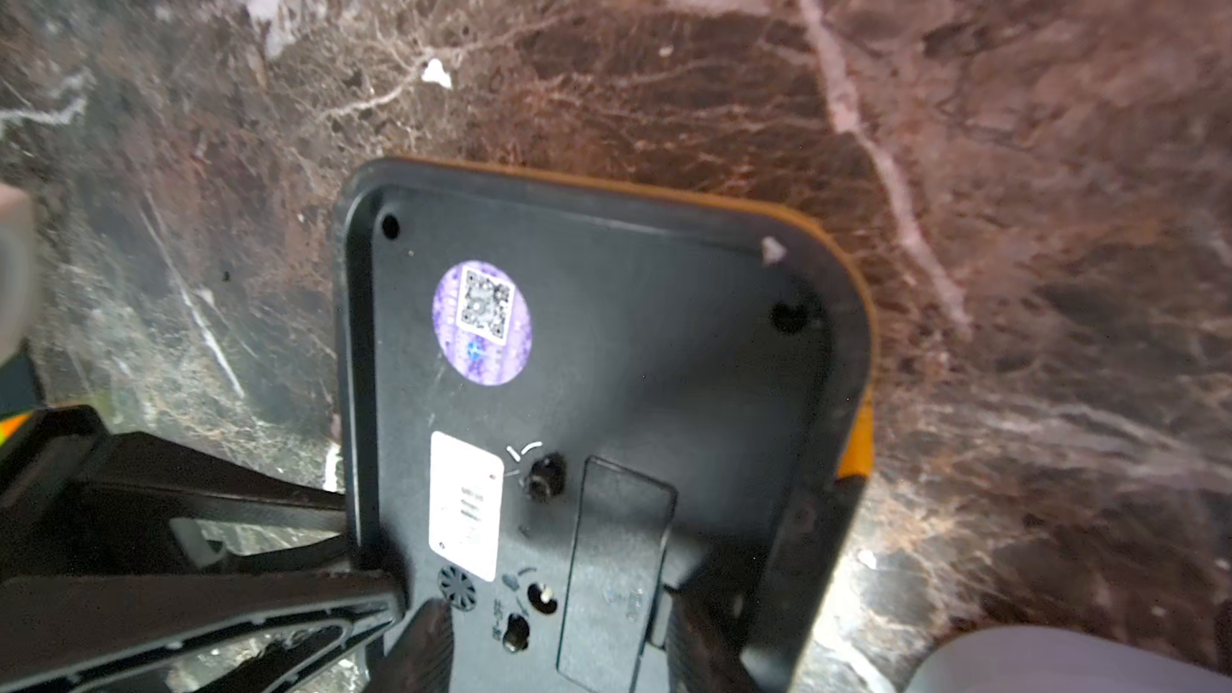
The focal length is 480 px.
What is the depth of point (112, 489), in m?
0.120
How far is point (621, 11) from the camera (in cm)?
10.2
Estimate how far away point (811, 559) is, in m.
0.075
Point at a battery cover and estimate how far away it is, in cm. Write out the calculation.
Location: (609, 574)
Edge pixels: (568, 576), (657, 592)
Apparent span = √((657 − 568)² + (592 − 576)²) = 90 px
Actual span ≈ 1.9 cm
Distance from the camera = focal length × actual span ÷ apparent span = 480 × 1.9 ÷ 90 = 10.1 cm
